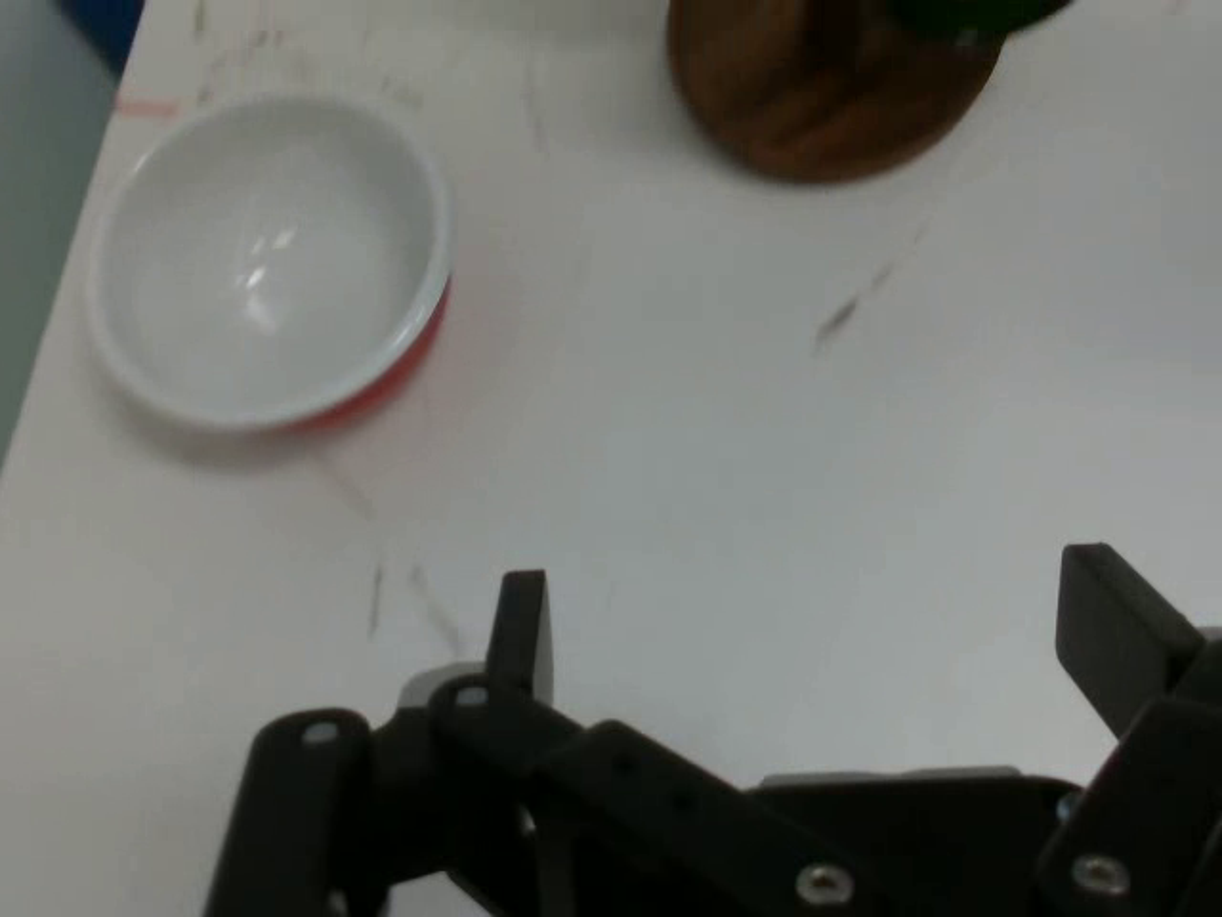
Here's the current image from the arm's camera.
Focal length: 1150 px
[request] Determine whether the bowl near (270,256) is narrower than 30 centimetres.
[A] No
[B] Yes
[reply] B
